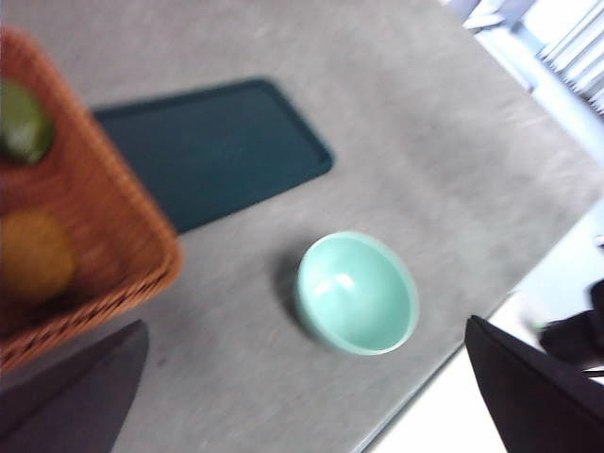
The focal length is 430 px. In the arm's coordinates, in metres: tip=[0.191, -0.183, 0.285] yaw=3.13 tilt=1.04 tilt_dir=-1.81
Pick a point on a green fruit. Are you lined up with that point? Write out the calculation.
Green fruit: at (25, 127)
Where the gripper would land, going straight down: below the picture
Offset right in the picture ≈ -0.172 m
Offset up in the picture ≈ 0.218 m
Picture right, in the arm's axes = (cos(yaw), sin(yaw)) = (cos(3.13), sin(3.13)) = (-1.000, 0.012)
Picture up, in the arm's axes = (-sin(yaw), cos(yaw)) = (-0.012, -1.000)
Move = offset right × picture right + offset up × picture up = -0.172 × (-1.000, 0.012) + 0.218 × (-0.012, -1.000) = (0.169, -0.220) m
Target = tip + move = (0.191, -0.183) + (0.169, -0.220) = (0.360, -0.403) m
Distance to move = √(0.169² + (-0.220)²) = 0.277 m
Lined up (within 0.02 m)? 0.277 ≥ 0.02, so no
